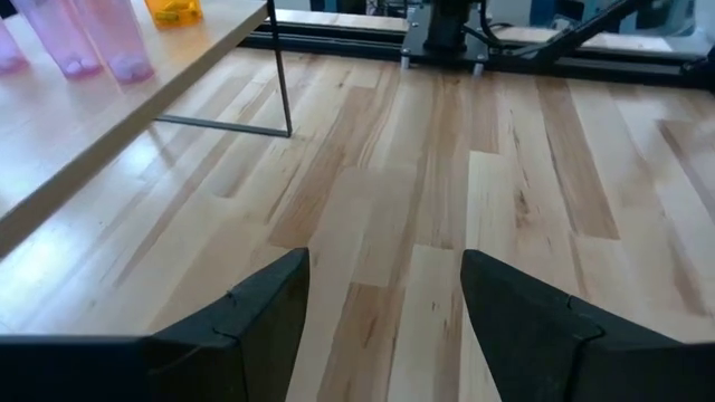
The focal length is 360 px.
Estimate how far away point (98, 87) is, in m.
0.219
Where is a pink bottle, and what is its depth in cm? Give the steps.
Location: (107, 18)
Opposite edges: (95, 44), (139, 30)
Size in the image = sqrt((139 - 95)**2 + (44 - 30)**2) = 46 px
Physical size ~ 2.8 cm
Distance from the camera = focal length * physical size / size in the image = 360 * 2.8 / 46 = 21.9 cm
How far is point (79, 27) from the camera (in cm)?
21.4
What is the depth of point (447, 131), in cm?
43.3
